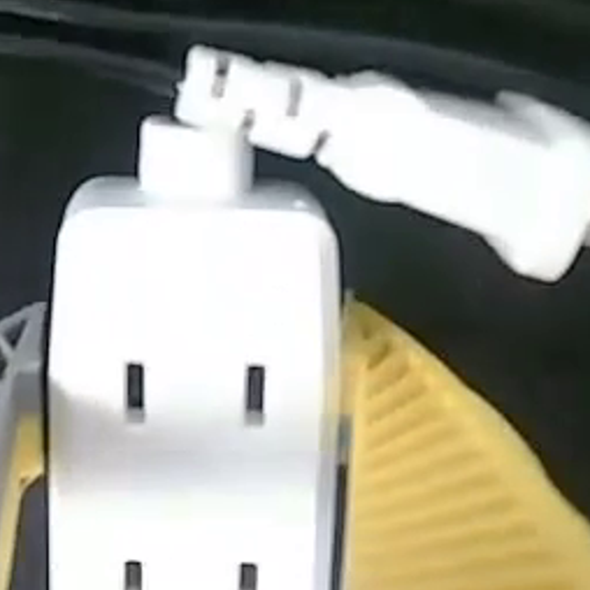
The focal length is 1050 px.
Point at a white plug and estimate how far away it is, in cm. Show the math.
Position in the image: (193, 363)
Endpoints: (47, 385), (335, 391)
Apparent size = sqrt((335 - 47)^2 + (391 - 385)^2) = 288 px
Real size: about 2.9 cm
Depth = focal length * real size / apparent size = 1050 * 2.9 / 288 = 10.6 cm
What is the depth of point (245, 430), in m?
0.105
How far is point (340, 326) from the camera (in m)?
0.114
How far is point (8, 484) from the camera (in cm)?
9.9
